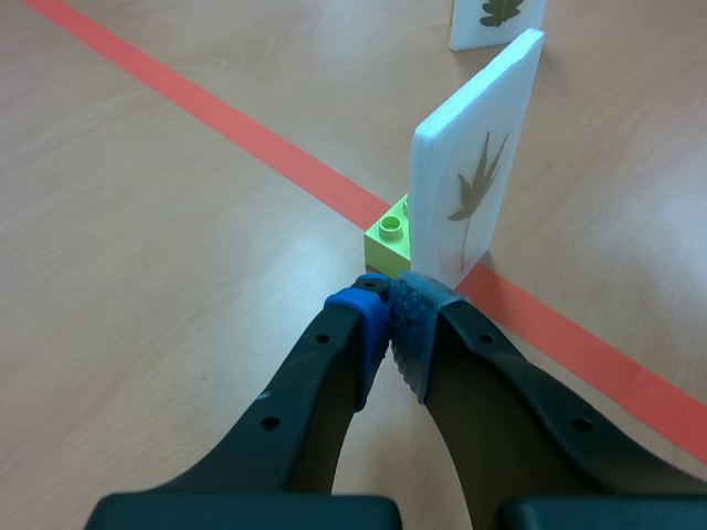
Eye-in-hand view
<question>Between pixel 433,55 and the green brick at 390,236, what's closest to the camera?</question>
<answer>The green brick at 390,236 sits closer.</answer>
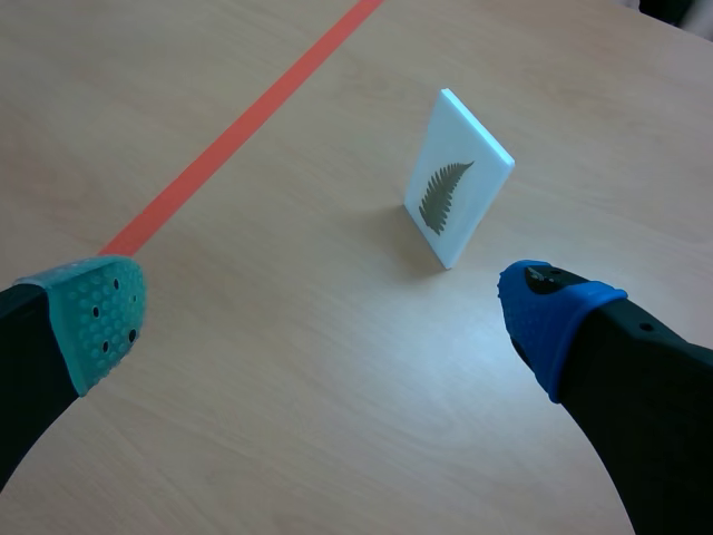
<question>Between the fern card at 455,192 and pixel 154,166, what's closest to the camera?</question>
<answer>The fern card at 455,192 sits closer.</answer>
